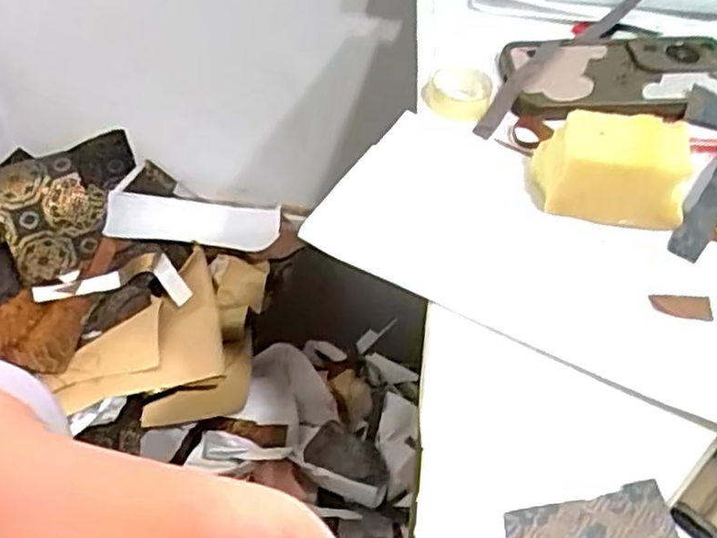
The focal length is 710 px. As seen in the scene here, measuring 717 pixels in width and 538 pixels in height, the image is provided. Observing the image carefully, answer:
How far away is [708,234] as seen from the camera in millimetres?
392

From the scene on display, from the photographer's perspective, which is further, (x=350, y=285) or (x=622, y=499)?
(x=350, y=285)

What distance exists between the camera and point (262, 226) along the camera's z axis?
0.85 metres

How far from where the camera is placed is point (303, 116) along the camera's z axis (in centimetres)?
76.9

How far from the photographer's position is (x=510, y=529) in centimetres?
29.3

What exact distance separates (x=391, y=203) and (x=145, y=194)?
518 mm

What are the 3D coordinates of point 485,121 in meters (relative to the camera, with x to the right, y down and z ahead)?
(0.082, -0.096, 0.460)

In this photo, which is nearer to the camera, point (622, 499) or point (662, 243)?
point (622, 499)

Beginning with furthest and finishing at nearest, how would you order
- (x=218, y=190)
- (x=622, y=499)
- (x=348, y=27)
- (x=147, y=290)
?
1. (x=218, y=190)
2. (x=147, y=290)
3. (x=348, y=27)
4. (x=622, y=499)

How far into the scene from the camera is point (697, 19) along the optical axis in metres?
0.55

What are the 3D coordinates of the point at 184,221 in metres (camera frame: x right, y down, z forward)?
(-0.207, -0.056, 0.858)

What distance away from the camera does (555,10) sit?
0.56m

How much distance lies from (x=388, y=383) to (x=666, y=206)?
503mm

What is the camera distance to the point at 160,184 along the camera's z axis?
0.85 m

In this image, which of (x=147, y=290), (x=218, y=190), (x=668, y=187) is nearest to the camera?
(x=668, y=187)

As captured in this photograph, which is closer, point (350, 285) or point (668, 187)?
point (668, 187)

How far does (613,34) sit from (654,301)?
255 millimetres

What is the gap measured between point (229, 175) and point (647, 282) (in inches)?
22.22

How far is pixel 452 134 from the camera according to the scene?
45.0 centimetres

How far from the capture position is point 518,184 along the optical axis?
0.42 meters

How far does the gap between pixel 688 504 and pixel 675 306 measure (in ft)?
0.36

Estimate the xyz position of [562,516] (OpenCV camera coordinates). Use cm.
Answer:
(8.5, 10.4, 29.7)
